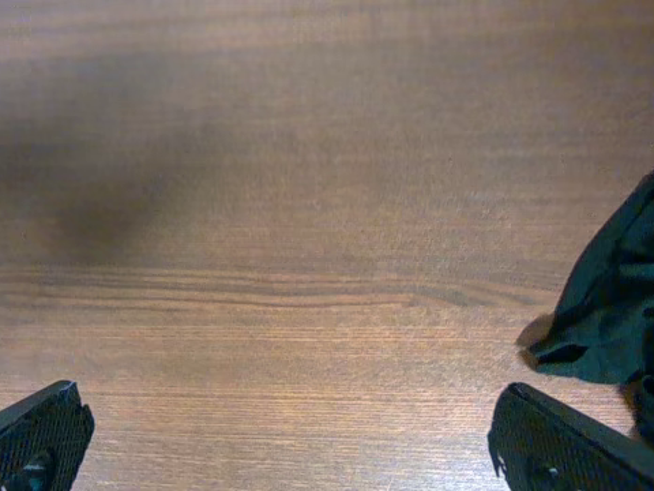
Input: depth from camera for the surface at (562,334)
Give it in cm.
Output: 34.4cm or so.
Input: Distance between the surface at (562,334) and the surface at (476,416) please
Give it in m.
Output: Roughly 0.088m in a straight line.
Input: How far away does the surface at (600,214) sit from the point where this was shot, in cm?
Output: Its depth is about 39.3cm.
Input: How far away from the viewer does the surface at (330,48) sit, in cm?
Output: Its depth is about 45.0cm.
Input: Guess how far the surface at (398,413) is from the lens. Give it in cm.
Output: Maybe 33.7cm.
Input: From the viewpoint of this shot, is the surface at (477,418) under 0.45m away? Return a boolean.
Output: true
